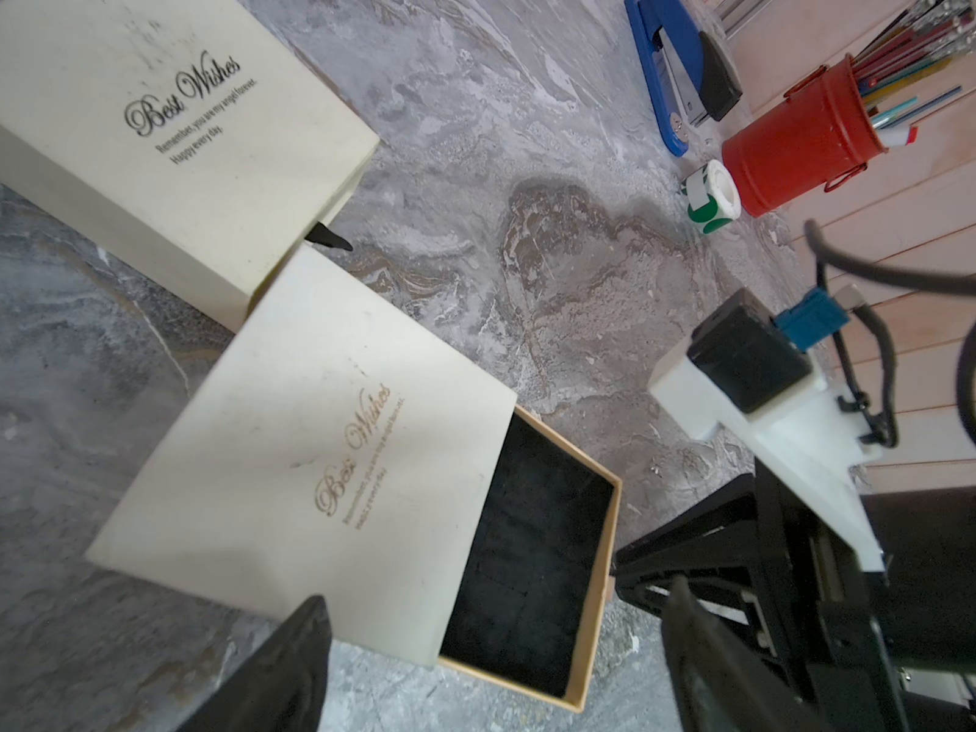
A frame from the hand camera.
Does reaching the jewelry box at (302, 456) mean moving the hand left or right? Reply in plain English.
To grasp the jewelry box at (302, 456), the jaws have to slide left.
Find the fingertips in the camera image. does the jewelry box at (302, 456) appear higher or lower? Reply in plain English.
In the camera image, the jewelry box at (302, 456) appears higher than the fingertips.
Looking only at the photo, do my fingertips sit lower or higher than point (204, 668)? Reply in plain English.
The fingertips are higher in the photo.
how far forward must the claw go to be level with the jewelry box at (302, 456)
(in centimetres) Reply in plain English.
The remaining forward travel before the fingers are even with the jewelry box at (302, 456) is 2.9 centimetres.
